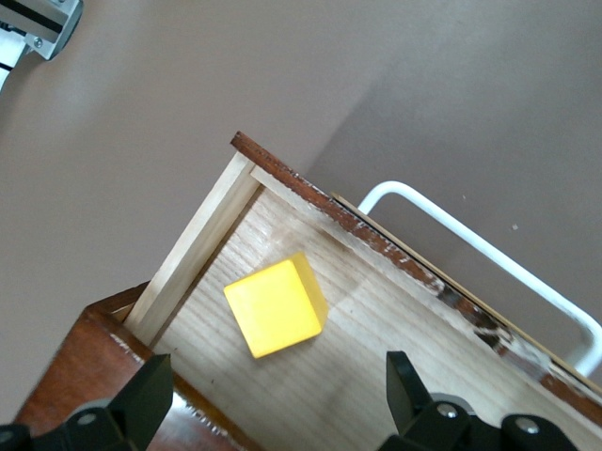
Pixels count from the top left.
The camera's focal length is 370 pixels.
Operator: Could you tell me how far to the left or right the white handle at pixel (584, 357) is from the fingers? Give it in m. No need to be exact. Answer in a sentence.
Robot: That's 0.28 meters to the right.
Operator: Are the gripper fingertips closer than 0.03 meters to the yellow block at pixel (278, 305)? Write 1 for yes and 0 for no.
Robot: 0
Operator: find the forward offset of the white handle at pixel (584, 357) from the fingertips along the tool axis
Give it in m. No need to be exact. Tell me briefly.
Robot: 0.17 meters along the approach axis.
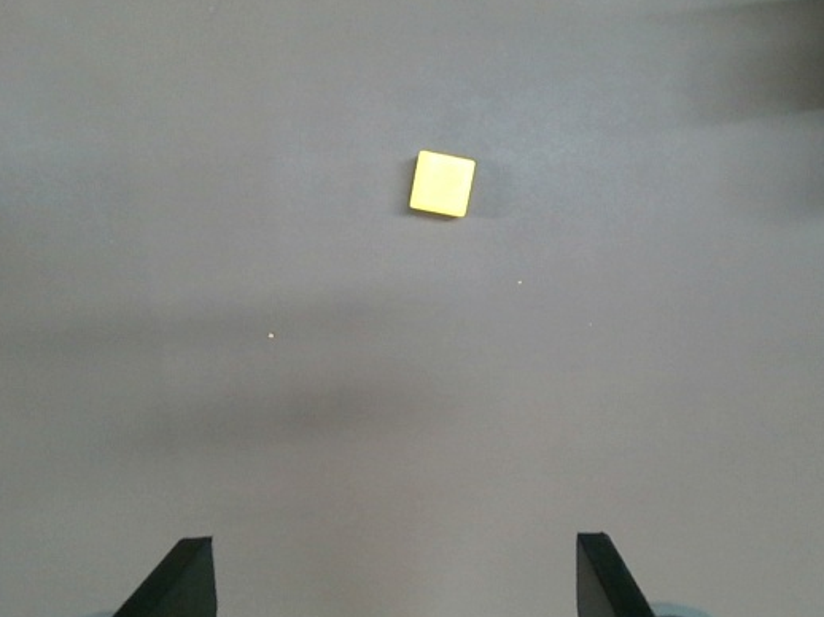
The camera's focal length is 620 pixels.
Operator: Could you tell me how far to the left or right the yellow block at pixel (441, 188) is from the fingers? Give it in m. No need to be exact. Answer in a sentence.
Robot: That's 0.02 meters to the right.
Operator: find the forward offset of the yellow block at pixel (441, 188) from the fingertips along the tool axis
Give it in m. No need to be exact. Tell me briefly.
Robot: 0.39 meters along the approach axis.
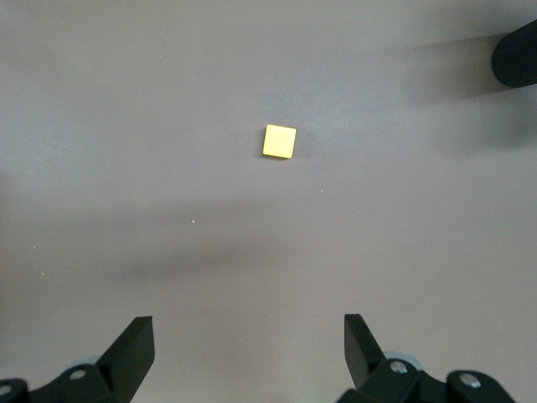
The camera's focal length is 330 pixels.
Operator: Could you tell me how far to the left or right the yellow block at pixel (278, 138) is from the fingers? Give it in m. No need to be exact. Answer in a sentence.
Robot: That's 0.03 meters to the right.
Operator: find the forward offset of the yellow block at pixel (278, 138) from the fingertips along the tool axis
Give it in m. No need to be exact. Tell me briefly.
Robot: 0.40 meters along the approach axis.
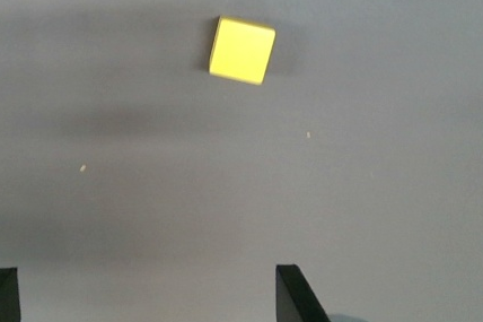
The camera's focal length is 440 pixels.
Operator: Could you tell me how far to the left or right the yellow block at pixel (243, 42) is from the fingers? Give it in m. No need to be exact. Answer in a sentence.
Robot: That's 0.07 meters to the right.
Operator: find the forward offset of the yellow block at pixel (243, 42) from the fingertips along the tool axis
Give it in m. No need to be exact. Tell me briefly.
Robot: 0.24 meters along the approach axis.
